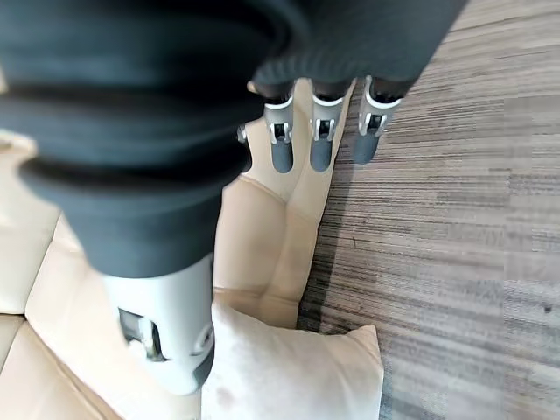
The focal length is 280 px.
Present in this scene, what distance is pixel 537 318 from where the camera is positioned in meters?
0.475

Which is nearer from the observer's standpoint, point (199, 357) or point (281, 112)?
point (199, 357)

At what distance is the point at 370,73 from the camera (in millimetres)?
76

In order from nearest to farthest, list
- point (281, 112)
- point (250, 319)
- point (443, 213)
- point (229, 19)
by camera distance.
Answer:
point (229, 19), point (281, 112), point (250, 319), point (443, 213)

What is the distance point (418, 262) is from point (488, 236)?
0.136 m

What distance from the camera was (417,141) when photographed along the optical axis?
0.675 m

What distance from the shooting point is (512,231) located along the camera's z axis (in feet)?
1.743

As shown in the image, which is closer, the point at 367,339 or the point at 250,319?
the point at 250,319

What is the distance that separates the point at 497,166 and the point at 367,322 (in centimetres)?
42.6

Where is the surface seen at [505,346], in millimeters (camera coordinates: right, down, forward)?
(419, 218, 486)

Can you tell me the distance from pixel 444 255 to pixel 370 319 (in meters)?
0.204

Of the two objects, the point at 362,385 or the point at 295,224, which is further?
the point at 295,224

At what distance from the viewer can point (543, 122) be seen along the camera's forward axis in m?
0.555

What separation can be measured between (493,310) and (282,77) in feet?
2.071

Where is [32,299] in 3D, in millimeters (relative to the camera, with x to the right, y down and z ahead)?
(-554, 180, 649)

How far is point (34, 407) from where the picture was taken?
512 millimetres

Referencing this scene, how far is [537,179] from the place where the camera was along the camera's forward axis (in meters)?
0.535

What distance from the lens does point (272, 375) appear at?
362 millimetres

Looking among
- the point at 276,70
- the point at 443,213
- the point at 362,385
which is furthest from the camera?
the point at 443,213

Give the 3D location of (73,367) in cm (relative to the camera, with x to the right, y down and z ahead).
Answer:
(-34.3, 25.3, 48.6)

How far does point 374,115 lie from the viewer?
0.140 metres

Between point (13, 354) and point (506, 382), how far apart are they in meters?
1.011

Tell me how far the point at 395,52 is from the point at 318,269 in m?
0.662
